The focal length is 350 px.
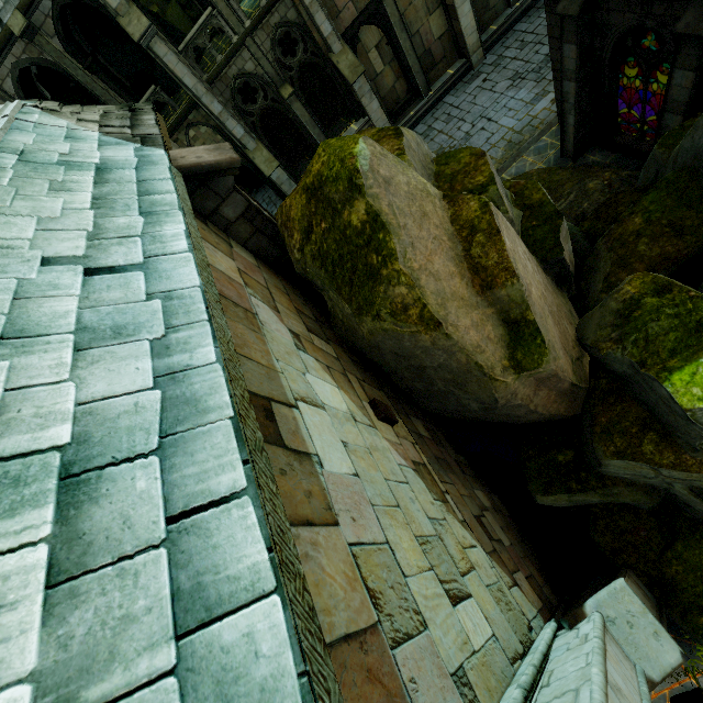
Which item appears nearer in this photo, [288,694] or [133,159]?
[288,694]

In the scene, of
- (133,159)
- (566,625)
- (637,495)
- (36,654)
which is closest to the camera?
(36,654)

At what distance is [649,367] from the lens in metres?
4.39

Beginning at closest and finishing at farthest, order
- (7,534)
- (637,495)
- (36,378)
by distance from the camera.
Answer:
(7,534), (36,378), (637,495)

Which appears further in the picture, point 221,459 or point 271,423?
point 271,423

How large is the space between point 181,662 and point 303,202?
15.9 feet

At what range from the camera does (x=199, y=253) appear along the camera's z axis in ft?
11.0

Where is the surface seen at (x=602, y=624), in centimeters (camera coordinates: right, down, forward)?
(265, 288, 371)

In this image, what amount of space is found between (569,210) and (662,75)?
254 inches

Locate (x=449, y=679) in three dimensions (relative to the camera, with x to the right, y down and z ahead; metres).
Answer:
(0.69, 2.29, 2.45)

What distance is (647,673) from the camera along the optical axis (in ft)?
12.3

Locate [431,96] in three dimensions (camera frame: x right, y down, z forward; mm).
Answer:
(4475, -14350, 19750)

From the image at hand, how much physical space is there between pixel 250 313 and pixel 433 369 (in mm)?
2620

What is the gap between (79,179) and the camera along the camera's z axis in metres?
3.78

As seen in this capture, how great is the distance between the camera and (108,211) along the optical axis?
339 cm

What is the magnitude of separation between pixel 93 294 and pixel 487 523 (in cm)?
634

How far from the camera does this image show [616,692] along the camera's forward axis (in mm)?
2613

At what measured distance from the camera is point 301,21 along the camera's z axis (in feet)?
51.9

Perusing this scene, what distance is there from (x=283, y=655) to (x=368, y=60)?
75.7ft

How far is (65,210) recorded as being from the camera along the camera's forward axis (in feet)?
10.7

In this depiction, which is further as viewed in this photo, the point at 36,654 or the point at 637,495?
the point at 637,495

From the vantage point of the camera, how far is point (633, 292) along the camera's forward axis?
4559 mm

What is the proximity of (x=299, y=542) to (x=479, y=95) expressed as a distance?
75.5ft
